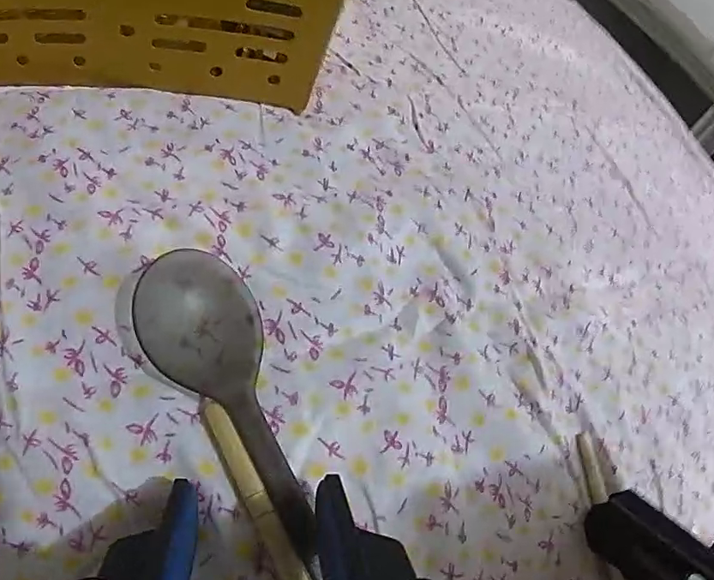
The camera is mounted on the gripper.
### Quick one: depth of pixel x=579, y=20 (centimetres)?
45.7 centimetres

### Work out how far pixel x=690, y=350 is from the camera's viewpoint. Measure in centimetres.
23.1 centimetres

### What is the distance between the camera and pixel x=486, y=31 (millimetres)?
324 millimetres

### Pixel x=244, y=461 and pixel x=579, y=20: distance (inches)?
21.0 inches

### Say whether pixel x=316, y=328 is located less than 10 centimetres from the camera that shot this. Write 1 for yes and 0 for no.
0

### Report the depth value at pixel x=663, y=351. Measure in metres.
0.219 metres

